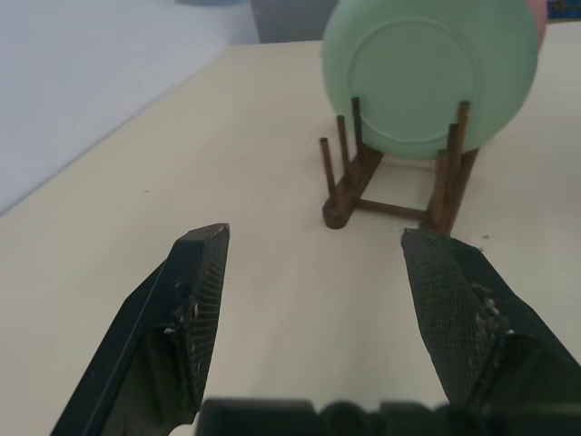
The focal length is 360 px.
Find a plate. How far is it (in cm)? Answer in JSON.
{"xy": [414, 58], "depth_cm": 25.7}
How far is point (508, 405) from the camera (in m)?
0.062
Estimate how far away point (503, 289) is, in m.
0.068
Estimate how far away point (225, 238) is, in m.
0.096
